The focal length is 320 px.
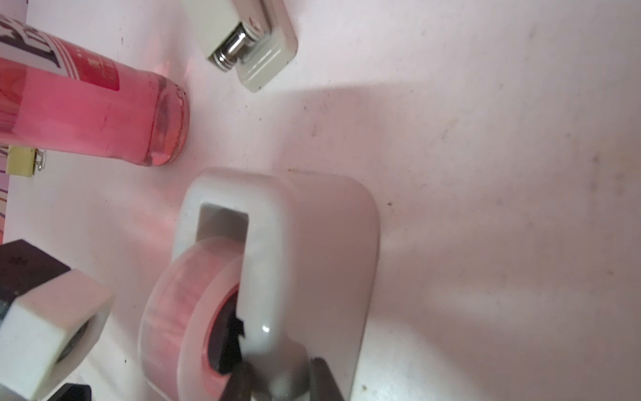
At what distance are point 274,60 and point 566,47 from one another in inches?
4.15

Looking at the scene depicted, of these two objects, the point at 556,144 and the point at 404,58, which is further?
the point at 404,58

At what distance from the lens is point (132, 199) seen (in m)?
0.22

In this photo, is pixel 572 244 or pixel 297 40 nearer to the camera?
pixel 572 244

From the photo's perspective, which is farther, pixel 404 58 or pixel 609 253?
pixel 404 58

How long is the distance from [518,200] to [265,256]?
0.08 m

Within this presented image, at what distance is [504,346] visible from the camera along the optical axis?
102 millimetres

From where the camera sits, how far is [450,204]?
111mm

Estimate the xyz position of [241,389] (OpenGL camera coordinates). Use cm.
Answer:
(-2.0, -4.4, -7.9)

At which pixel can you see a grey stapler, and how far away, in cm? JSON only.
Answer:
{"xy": [233, 6], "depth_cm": 12.5}

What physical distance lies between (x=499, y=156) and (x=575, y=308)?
4.3 centimetres

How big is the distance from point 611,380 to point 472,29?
0.10m

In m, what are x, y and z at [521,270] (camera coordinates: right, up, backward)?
(0.058, -0.019, -0.100)

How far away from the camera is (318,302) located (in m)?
0.10

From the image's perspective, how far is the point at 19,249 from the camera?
114 millimetres

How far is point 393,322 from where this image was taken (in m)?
0.12

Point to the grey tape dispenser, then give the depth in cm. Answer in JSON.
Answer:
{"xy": [316, 246], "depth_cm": 9.7}

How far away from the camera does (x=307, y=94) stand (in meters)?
0.14

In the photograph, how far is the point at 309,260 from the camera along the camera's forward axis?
0.312 ft
